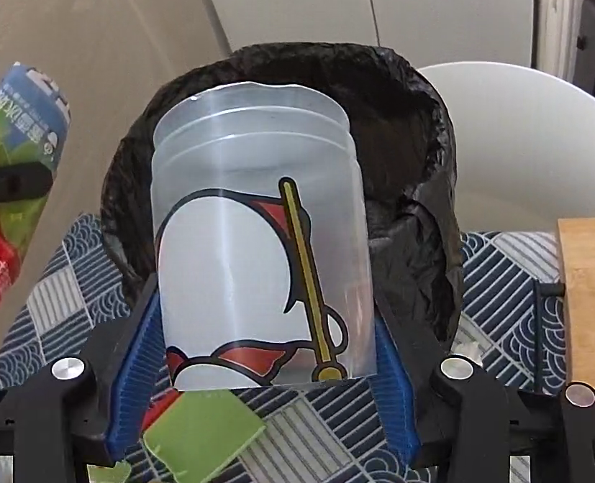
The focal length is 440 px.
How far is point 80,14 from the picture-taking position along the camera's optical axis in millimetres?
741

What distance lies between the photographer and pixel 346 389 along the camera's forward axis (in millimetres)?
357

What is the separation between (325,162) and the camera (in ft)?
0.329

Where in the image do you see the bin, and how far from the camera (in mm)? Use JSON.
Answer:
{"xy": [409, 142], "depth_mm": 337}

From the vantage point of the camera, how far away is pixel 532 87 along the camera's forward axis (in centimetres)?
42.5

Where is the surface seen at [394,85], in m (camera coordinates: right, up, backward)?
(0.073, 0.112, -0.306)

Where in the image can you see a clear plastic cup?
(257,236)

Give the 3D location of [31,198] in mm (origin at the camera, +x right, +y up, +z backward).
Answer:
(-133, 18, -193)

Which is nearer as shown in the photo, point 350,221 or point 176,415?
point 350,221

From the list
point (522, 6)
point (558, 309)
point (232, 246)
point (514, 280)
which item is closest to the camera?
point (232, 246)

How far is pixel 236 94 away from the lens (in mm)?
100

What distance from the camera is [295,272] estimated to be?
9.5 centimetres

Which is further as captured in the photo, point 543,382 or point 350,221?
point 543,382

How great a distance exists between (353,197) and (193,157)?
3.9cm

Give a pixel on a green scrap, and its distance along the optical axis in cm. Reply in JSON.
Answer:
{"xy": [206, 436], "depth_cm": 33.1}

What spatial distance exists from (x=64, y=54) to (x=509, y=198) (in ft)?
2.653

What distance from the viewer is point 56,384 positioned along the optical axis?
0.241 ft

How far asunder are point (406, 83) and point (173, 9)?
1016 millimetres

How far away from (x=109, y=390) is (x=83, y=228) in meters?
0.532

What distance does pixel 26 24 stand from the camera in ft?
2.025
